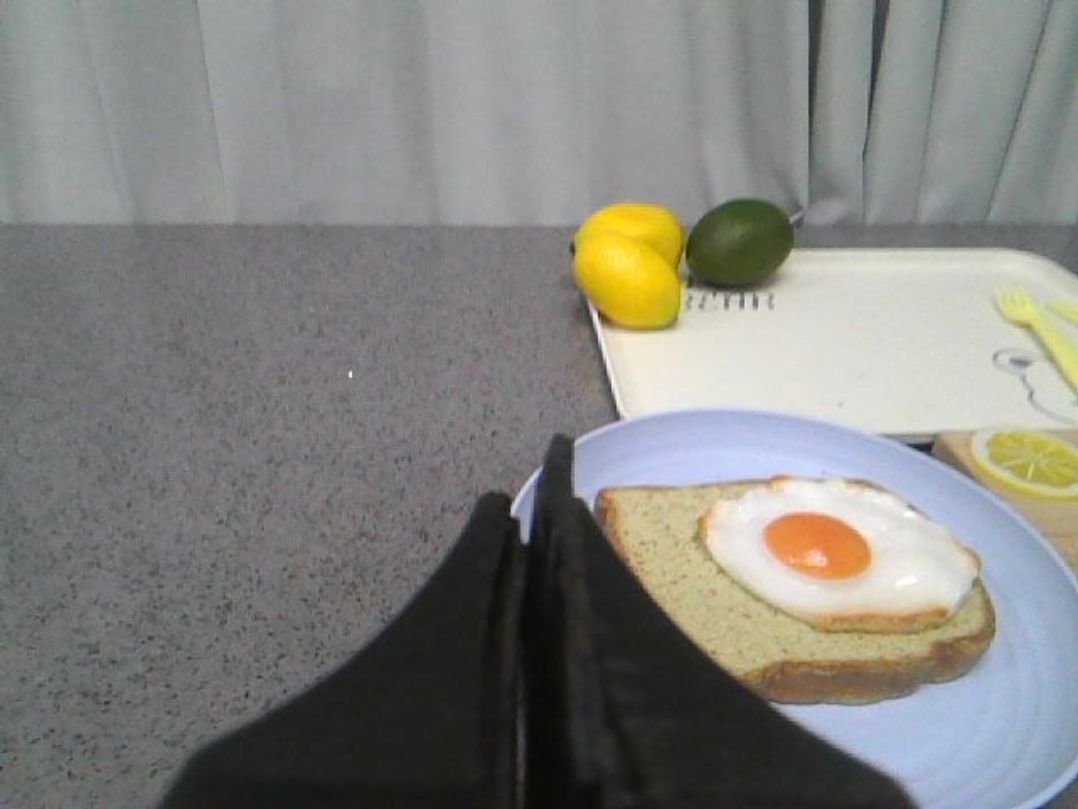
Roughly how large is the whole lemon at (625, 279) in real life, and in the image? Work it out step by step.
Physical span ≈ 8.4 cm
Edges: (579, 243), (675, 320)
Apparent span = √((675 - 579)² + (320 - 243)²) = 123 px
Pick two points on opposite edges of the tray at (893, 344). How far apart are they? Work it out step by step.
Physical span ≈ 29.3 cm
Edges: (600, 348), (1038, 344)
Apparent span = √((1038 - 600)² + (348 - 344)²) = 438 px
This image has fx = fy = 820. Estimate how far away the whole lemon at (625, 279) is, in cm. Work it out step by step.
Depth = focal length × physical span / apparent span = 820 × 8.4 / 123 = 56.0 cm
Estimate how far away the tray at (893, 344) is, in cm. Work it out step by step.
Depth = focal length × physical span / apparent span = 820 × 29.3 / 438 = 54.9 cm
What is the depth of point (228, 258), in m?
0.668
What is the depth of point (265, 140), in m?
0.699
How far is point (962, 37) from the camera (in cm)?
69.8
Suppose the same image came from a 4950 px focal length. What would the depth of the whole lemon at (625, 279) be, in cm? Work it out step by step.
Depth = focal length × physical span / apparent span = 4950 × 8.4 / 123 = 338.0 cm
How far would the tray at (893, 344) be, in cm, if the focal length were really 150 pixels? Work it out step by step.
Depth = focal length × physical span / apparent span = 150 × 29.3 / 438 = 10.0 cm
